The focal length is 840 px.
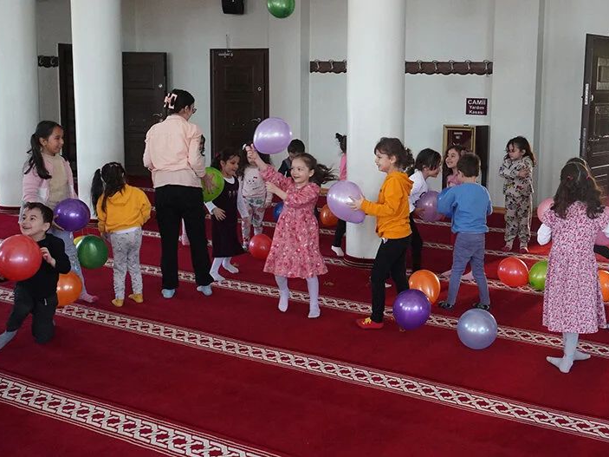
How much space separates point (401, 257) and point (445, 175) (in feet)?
19.4

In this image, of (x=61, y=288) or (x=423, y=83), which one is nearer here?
(x=61, y=288)

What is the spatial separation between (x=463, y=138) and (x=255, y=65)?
13.6ft

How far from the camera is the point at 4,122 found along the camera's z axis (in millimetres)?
11551

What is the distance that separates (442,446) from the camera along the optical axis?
4163 mm

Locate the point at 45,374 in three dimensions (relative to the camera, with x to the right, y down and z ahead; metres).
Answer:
(-1.59, 0.90, 5.23)

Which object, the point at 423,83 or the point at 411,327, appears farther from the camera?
the point at 423,83

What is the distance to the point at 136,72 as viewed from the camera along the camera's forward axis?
15404 mm

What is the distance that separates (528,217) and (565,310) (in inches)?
155

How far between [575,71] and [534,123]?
34.8 inches

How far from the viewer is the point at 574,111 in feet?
37.3

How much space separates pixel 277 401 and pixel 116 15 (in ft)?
21.6

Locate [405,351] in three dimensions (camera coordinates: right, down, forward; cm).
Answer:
(68, 83, 563)

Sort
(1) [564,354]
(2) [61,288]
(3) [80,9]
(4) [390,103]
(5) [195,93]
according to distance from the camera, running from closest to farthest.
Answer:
(1) [564,354] < (2) [61,288] < (4) [390,103] < (3) [80,9] < (5) [195,93]

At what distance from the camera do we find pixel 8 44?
37.5ft

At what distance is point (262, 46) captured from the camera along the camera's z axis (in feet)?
46.3

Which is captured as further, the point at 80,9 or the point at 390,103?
the point at 80,9

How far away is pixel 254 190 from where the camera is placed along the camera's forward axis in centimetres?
828

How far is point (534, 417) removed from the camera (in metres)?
4.51

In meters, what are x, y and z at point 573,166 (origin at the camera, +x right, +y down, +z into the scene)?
(1.71, -0.40, 5.29)

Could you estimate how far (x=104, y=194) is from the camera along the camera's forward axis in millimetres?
6569

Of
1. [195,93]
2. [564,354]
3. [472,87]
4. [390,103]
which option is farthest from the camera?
[195,93]

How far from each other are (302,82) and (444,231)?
173 inches
